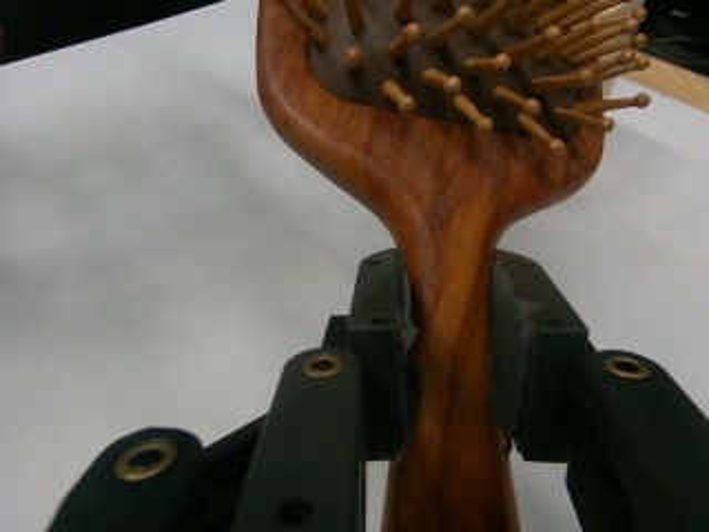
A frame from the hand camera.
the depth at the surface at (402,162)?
0.080 m

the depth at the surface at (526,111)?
0.080 m

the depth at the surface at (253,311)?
0.248 m

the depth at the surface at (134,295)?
0.260 m

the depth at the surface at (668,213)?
0.274 m

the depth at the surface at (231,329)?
0.242 m

